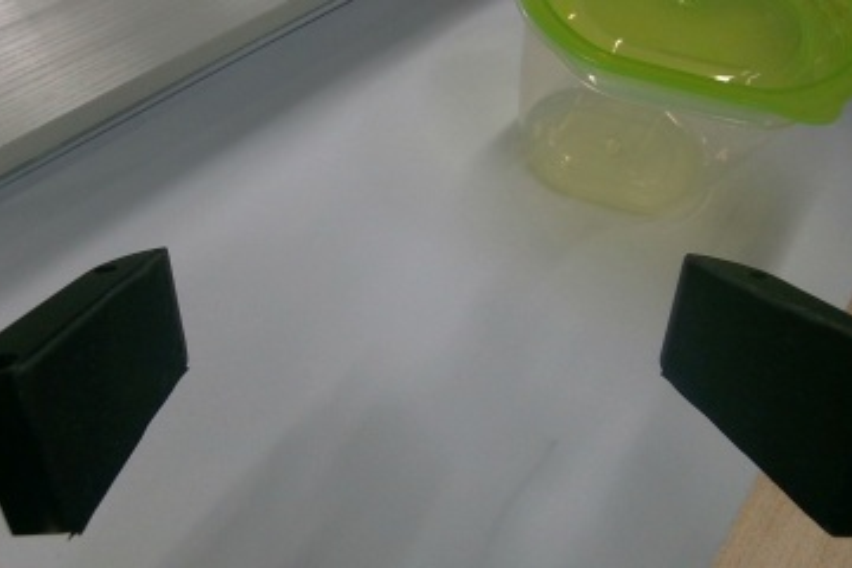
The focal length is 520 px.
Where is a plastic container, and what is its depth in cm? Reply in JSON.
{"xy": [666, 81], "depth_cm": 13.2}
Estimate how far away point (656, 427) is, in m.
0.14
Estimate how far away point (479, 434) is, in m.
0.14
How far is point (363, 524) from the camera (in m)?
0.13
